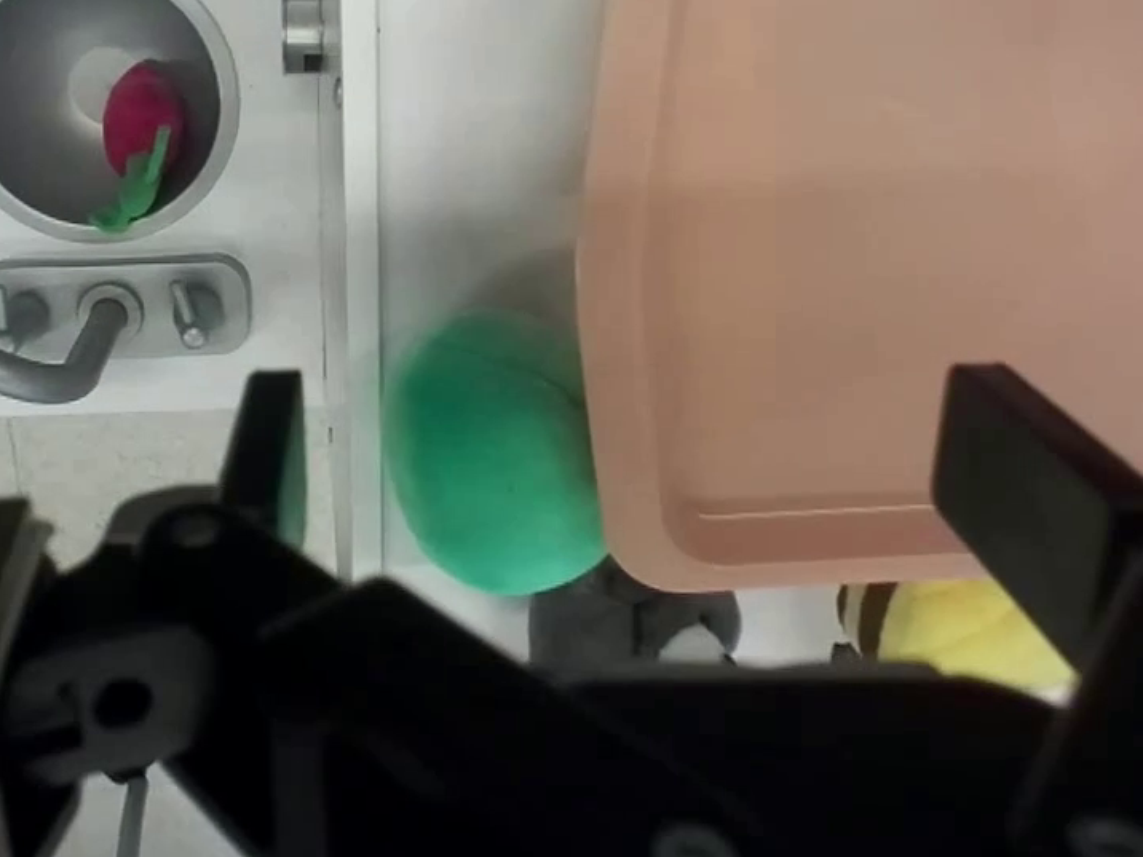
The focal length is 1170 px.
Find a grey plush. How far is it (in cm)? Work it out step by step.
Pixel: (596, 621)
Opposite edges: (529, 620), (736, 605)
Size in pixels = sqrt((736 - 529)^2 + (620 - 605)^2) = 208 px
Physical size ≈ 5.7 cm
Depth = focal length * physical size / size in pixels = 1170 * 5.7 / 208 = 32.1 cm
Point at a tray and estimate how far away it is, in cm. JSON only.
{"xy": [1043, 193], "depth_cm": 24.7}
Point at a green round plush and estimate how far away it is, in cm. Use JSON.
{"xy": [492, 455], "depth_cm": 26.0}
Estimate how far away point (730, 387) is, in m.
0.25
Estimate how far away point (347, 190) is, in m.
0.29
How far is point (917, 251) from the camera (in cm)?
24.8
